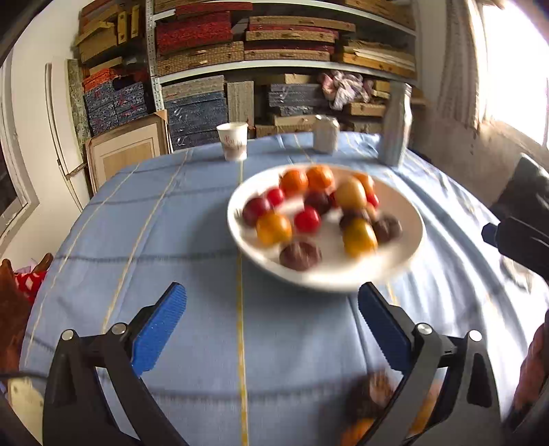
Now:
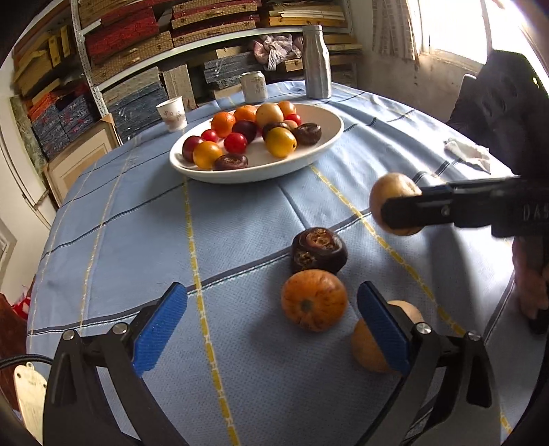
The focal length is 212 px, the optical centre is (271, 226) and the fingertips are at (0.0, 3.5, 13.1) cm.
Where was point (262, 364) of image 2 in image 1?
out of view
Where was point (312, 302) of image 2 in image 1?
out of view
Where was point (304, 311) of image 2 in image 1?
out of view
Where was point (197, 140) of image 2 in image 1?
[264, 204]
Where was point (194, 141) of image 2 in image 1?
[260, 206]
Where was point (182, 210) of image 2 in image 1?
[233, 293]
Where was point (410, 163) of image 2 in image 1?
[472, 285]
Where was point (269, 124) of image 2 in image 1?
[350, 210]
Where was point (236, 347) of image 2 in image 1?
out of view
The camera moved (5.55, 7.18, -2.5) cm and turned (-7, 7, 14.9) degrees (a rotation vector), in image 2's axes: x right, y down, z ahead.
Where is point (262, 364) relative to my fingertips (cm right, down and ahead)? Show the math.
Same point in image 1: out of view, so can't triangulate
Depth by eye: about 11.4 cm
Right of the camera: about -0.6 cm
Down from the camera: about 8.8 cm
From the fingertips = (right, down, depth) - fingertips = (-0.6, 8.8, 11.4) - (0.0, 3.5, 13.1) = (-0.6, 5.3, -1.7) cm
Is that point where the fingertips would close? no
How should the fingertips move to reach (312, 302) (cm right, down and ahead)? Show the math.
Same point in image 1: out of view, so can't triangulate
Depth by eye: about 11.1 cm
Right of the camera: about 2.3 cm
Down from the camera: about 4.2 cm
From the fingertips = (right, down, depth) - fingertips = (2.3, 4.2, 11.1) - (0.0, 3.5, 13.1) = (2.3, 0.7, -2.0) cm
Is that point where the fingertips would close? maybe
